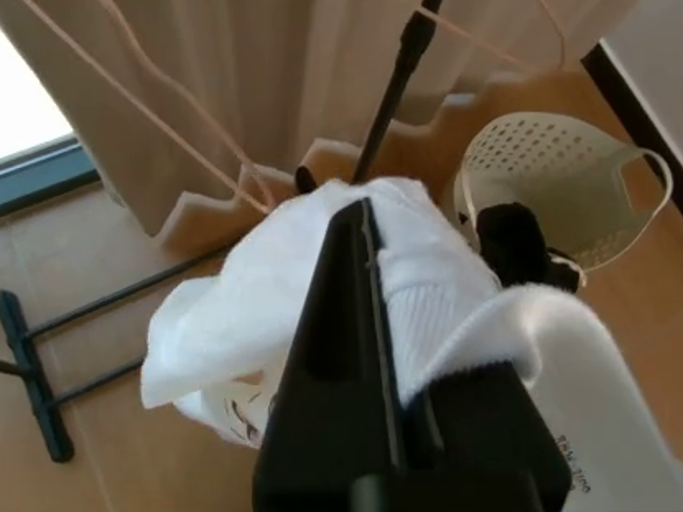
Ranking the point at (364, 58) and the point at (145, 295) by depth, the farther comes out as the point at (145, 295).
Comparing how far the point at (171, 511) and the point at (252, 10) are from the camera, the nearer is the point at (252, 10).
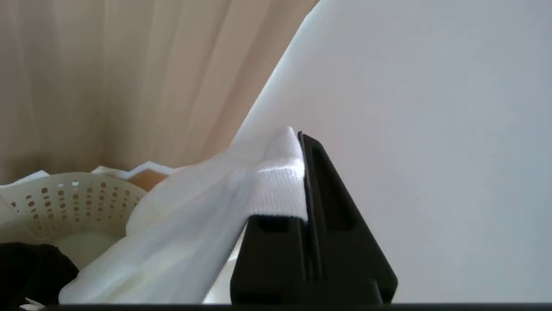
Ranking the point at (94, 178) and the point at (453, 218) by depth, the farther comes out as the point at (94, 178).
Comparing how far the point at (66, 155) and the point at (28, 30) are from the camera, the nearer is the point at (28, 30).
